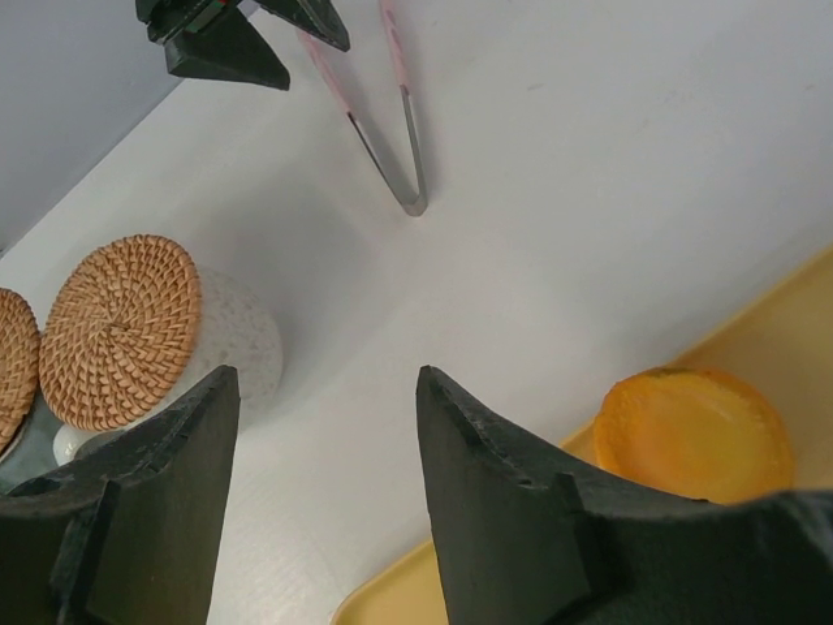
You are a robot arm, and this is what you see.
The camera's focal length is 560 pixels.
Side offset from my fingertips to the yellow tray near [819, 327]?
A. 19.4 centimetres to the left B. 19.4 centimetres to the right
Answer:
B
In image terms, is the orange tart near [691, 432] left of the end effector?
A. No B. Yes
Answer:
A
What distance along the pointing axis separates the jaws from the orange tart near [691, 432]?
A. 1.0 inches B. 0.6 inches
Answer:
B
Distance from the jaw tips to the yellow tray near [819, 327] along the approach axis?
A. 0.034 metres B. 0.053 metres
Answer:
B
